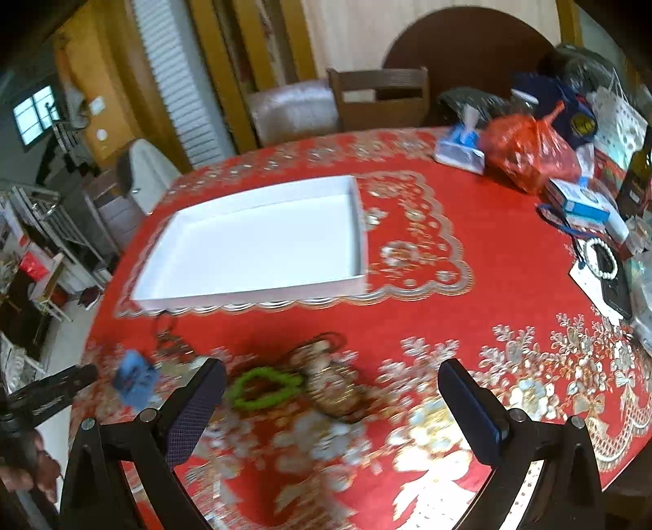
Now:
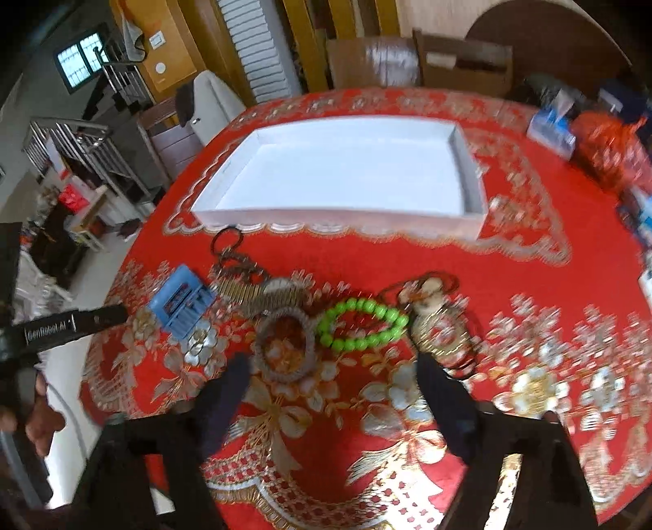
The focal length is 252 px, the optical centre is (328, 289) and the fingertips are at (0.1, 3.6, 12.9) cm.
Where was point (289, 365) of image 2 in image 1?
[217, 424]
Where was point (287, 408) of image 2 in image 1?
[222, 457]
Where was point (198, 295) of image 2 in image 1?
[147, 373]
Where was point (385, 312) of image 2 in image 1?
[280, 377]
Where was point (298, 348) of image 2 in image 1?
[223, 410]
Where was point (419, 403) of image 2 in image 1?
[321, 445]
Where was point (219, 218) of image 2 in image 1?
[154, 305]
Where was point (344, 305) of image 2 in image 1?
[250, 374]
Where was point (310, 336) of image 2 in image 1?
[226, 402]
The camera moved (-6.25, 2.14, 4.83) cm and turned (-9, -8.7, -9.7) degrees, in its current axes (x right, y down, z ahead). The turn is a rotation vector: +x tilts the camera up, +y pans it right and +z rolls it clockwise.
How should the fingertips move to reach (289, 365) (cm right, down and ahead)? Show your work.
Match in image 1: (217, 424)
Lens distortion: too large to triangulate
Depth ≈ 19.4 cm
Right of the camera ≈ -3.2 cm
Down from the camera ≈ 6.1 cm
Offset = (right, down, depth) − fingertips = (-3.2, 6.1, 19.4) − (0.1, 3.6, 12.9) = (-3.3, 2.5, 6.5) cm
Would the fingertips close on that exact spot? no
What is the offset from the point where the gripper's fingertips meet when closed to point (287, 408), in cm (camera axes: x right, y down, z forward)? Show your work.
Match in image 1: (222, 457)
Lens distortion: too large to triangulate
Depth ≈ 17.7 cm
Right of the camera ≈ -3.2 cm
Down from the camera ≈ 9.1 cm
Offset = (right, down, depth) − fingertips = (-3.2, 9.1, 17.7) − (0.1, 3.6, 12.9) = (-3.3, 5.5, 4.8) cm
Would the fingertips close on that exact spot? no
